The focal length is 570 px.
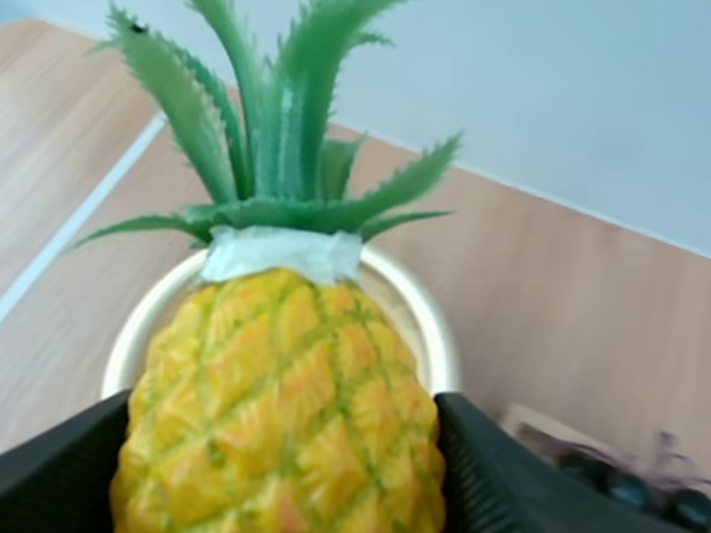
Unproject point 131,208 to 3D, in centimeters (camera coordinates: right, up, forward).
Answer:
(-16.2, 4.2, 41.3)

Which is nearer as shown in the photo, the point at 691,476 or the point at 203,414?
the point at 203,414

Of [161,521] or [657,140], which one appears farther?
[657,140]

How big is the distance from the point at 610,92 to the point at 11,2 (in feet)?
1.757

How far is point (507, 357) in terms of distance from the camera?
0.339 m

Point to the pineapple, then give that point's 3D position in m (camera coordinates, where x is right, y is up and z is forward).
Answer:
[283, 445], at (-0.011, -0.027, 0.086)

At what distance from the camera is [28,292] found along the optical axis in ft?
1.264

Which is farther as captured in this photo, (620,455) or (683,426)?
(683,426)

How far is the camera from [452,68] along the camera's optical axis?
33.5 centimetres

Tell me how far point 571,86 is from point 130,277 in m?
0.299

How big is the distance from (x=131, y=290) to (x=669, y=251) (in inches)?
13.85

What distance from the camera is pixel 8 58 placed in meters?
0.501

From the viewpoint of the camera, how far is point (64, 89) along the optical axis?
0.476m

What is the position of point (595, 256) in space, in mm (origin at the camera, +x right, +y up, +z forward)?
(154, 6, 366)

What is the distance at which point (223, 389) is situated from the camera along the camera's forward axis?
0.090 metres

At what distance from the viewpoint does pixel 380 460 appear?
0.092 metres

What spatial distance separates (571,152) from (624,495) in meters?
0.195

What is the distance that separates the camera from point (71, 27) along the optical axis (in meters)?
0.513
